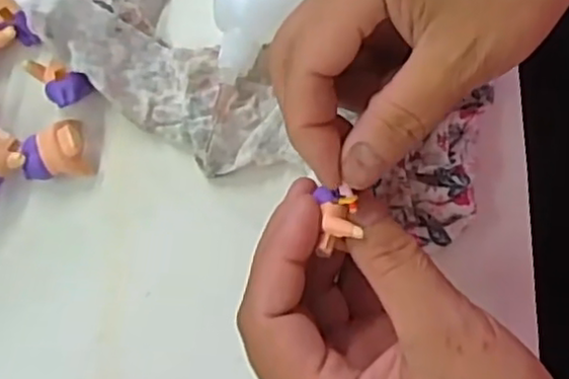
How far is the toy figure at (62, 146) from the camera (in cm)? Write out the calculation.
Opposite edges: (21, 155), (92, 155)
Actual size ≈ 3.1 cm
Size in pixels = 92 - 21 = 71 px
Focal length ≈ 690 px
Depth = focal length × actual size / size in pixels = 690 × 3.1 / 71 = 30.1 cm
